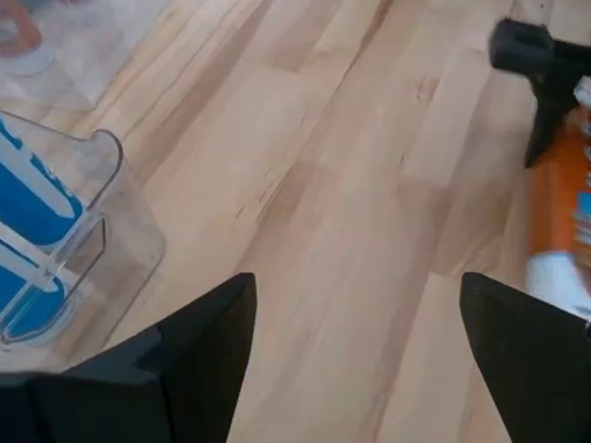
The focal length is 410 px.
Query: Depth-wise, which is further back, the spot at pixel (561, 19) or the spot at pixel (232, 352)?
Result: The spot at pixel (561, 19)
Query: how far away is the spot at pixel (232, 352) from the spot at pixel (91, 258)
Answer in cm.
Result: Approximately 27.0 centimetres
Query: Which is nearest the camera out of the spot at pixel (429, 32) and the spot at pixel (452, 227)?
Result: The spot at pixel (452, 227)
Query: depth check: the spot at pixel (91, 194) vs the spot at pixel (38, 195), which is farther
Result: The spot at pixel (91, 194)
